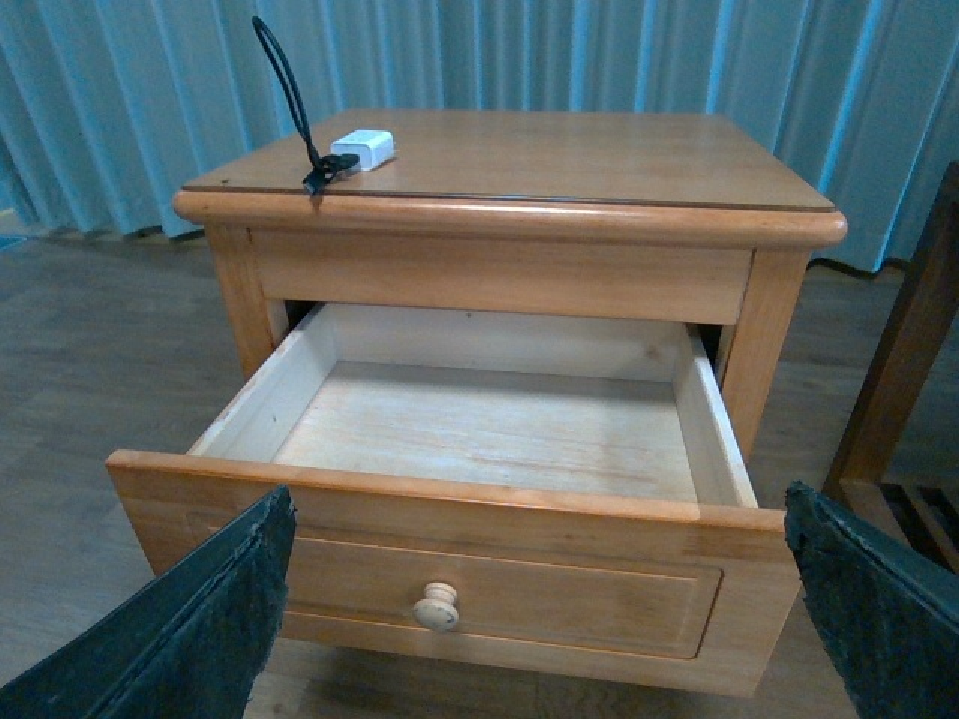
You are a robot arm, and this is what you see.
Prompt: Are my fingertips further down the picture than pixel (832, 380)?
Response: Yes.

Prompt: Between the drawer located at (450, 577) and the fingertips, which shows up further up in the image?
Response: In the image, the fingertips appear further up.

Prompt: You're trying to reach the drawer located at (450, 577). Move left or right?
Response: Left, I think.

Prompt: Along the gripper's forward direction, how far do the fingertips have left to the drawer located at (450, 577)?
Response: 15.1 centimetres or so.

